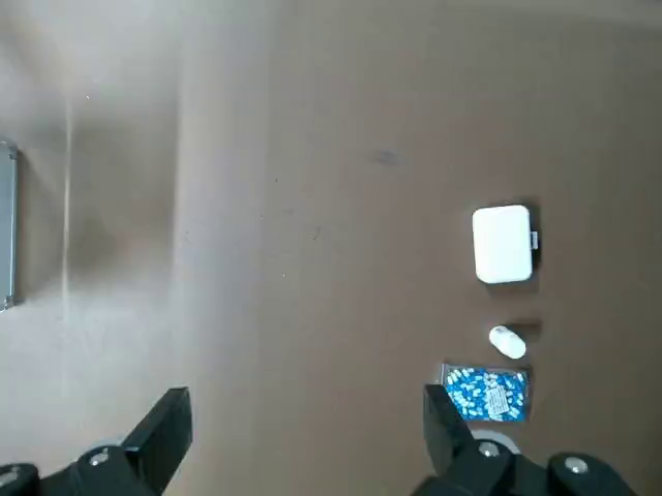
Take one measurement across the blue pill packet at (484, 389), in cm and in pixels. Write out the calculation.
True size ~ 8.2 cm
Edges: (483, 421), (486, 368)
Size in the image = sqrt((486 - 483)**2 + (421 - 368)**2) = 53 px
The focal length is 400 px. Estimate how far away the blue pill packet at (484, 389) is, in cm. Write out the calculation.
Distance from the camera = focal length * true size / size in the image = 400 * 8.2 / 53 = 61.9 cm
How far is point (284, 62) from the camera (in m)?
0.57
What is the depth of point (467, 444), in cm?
10.3
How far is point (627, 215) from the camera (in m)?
0.59
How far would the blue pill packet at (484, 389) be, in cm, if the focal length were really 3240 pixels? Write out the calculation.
Distance from the camera = focal length * true size / size in the image = 3240 * 8.2 / 53 = 501.3 cm
